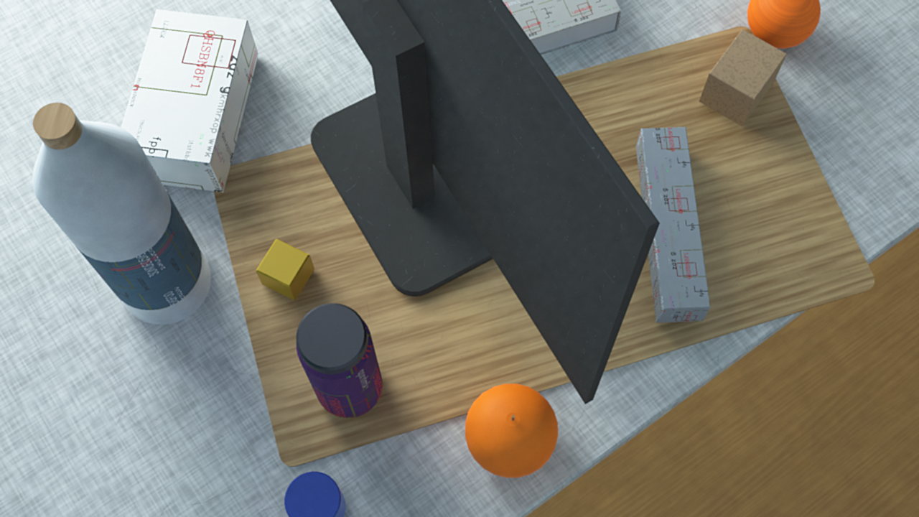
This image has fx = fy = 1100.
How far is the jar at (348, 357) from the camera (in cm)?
88.9
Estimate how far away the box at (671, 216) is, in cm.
110.6
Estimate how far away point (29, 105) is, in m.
1.146
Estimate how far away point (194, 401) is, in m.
1.020
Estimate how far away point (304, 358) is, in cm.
87.9
